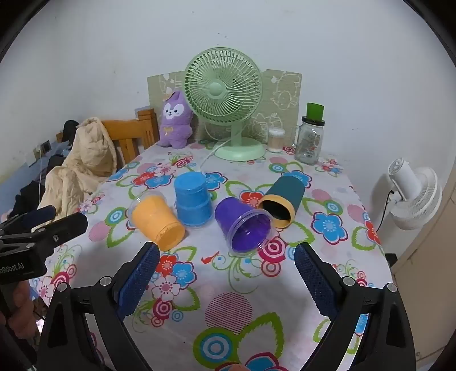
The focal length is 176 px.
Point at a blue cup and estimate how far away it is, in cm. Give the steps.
Pixel: (192, 201)
Edges: (188, 172), (196, 226)
Apparent span = sqrt((196 - 188)^2 + (226 - 172)^2) = 55 px
Actual span ≈ 9.3 cm
Depth = focal length * actual span / apparent span = 176 * 9.3 / 55 = 29.8 cm
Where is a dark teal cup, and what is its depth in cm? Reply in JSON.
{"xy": [281, 201], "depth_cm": 27.1}
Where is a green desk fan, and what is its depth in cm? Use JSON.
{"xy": [225, 100], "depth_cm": 38.1}
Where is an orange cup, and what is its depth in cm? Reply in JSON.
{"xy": [156, 221], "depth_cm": 24.0}
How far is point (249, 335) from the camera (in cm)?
15.7
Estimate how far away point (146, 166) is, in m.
0.503
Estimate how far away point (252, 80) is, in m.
0.346
